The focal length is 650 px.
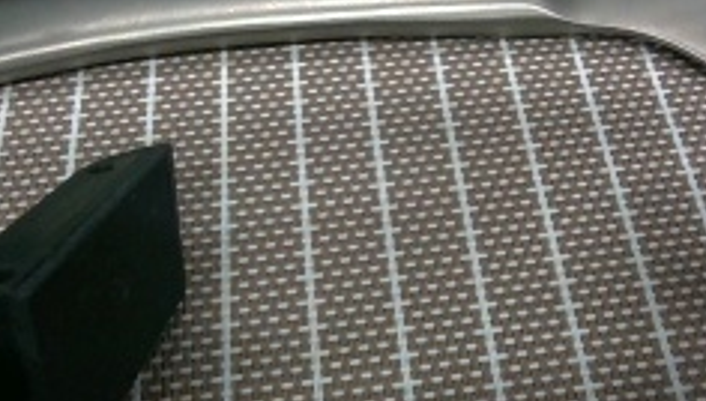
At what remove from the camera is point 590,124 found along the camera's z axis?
0.109m

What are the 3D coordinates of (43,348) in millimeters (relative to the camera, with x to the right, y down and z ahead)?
(-29, 14, 63)

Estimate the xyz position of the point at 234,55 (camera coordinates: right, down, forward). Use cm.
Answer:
(-2.1, -2.6, 11.8)

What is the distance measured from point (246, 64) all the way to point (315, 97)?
0.015 metres

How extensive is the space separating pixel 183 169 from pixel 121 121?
0.015 metres

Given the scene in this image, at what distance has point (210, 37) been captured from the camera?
11.5 centimetres

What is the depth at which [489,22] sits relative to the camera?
4.48 inches

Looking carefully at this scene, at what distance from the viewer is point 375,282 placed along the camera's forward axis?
0.100 m

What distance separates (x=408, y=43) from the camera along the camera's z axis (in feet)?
0.386

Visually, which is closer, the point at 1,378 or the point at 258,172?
the point at 1,378

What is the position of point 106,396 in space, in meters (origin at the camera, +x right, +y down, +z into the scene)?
(-0.027, 0.021, 0.074)

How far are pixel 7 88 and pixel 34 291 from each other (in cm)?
7.0

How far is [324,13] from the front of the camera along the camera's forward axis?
114 mm

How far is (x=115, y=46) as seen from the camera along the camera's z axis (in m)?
0.114

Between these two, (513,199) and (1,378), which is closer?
(1,378)

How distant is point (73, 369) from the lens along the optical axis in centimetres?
6.8

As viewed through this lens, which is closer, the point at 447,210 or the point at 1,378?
the point at 1,378

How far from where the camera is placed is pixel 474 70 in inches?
4.52

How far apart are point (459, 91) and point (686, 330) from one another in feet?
0.173

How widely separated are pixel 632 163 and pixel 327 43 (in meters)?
0.058
